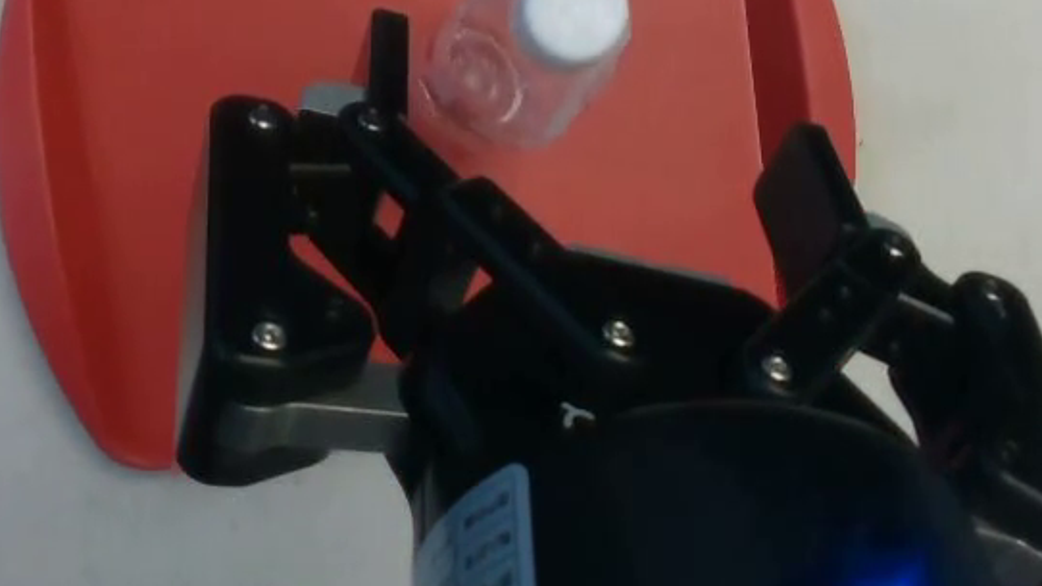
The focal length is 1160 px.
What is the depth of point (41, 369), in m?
0.545
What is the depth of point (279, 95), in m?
0.552
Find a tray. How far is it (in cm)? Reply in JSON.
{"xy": [150, 8], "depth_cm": 54.2}
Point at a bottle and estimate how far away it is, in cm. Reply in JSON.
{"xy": [531, 47], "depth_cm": 33.5}
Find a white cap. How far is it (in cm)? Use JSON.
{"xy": [570, 14], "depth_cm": 32.7}
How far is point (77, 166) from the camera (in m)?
0.533
